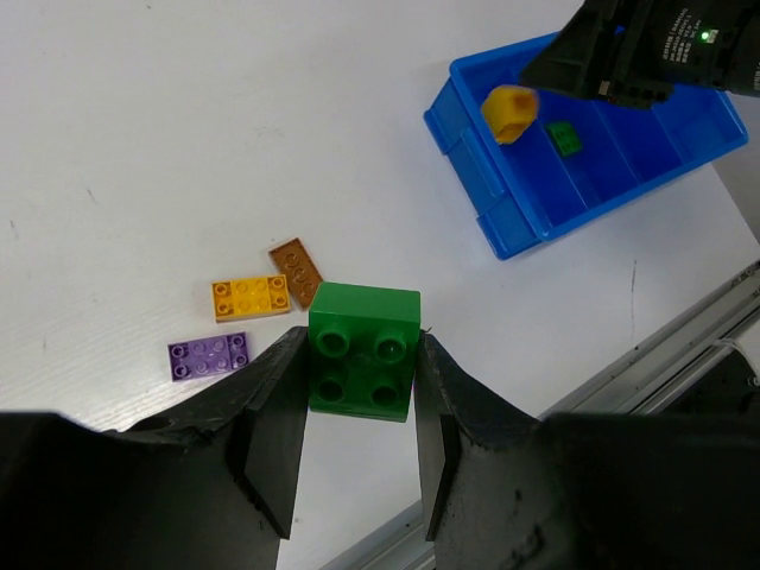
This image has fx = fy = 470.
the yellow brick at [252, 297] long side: 62 mm
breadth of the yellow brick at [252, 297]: 33 mm
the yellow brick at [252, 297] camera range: 398 mm
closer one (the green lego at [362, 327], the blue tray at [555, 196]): the green lego
